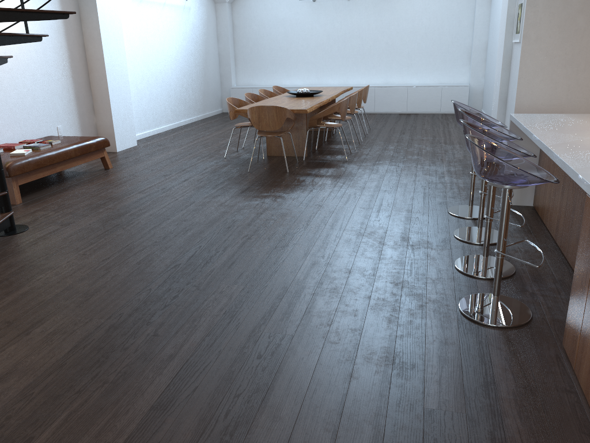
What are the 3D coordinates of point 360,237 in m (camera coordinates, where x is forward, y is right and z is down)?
(4.19, 0.54, 0.13)

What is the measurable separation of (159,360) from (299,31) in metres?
10.9

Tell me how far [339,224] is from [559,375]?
94.1 inches

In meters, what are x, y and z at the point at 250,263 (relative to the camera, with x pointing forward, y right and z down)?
(3.73, -0.33, 0.31)

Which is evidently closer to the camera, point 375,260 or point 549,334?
point 549,334

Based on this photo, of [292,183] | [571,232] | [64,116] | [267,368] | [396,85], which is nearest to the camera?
[267,368]

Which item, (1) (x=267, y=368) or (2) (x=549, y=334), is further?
(2) (x=549, y=334)

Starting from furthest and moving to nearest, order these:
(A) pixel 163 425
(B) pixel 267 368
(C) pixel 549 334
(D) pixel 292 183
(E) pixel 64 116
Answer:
(E) pixel 64 116 > (D) pixel 292 183 > (C) pixel 549 334 > (B) pixel 267 368 > (A) pixel 163 425

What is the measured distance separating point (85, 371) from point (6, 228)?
2514 millimetres

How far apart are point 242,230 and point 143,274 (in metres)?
1.07

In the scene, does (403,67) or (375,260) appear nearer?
(375,260)

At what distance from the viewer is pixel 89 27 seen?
24.8ft

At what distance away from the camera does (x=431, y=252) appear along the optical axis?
3845 millimetres

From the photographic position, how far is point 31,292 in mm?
3371

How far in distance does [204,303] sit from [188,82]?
8.75 meters

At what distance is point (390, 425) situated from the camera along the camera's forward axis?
210 cm

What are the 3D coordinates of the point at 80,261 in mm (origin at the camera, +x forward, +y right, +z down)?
(3865, -1624, 299)

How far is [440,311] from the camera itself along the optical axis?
9.80 ft

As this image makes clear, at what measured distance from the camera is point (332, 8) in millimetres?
11800

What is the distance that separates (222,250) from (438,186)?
2.78 m

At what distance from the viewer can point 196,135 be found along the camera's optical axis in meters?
9.45

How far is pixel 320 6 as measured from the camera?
11846 mm

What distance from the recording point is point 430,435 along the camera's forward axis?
204cm
